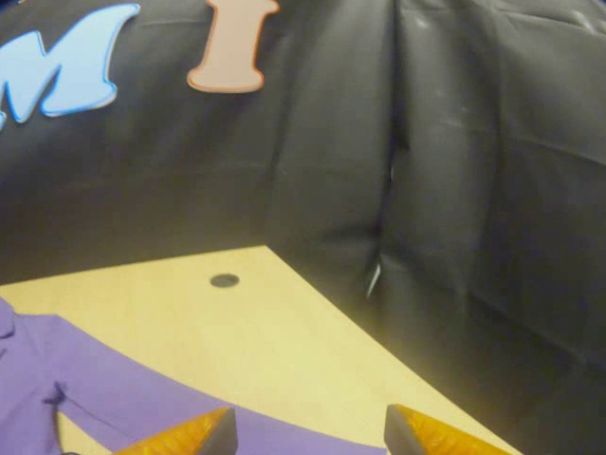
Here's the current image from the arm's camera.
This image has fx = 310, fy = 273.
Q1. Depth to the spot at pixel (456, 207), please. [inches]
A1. Around 19.2 inches.

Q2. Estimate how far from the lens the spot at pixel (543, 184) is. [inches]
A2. Around 13.9 inches.

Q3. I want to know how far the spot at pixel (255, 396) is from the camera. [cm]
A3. Around 24.4 centimetres.

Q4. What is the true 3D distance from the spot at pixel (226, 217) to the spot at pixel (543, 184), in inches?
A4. Around 23.2 inches.

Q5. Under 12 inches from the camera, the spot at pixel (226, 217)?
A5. No.

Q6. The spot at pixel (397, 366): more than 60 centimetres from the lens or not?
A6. No.

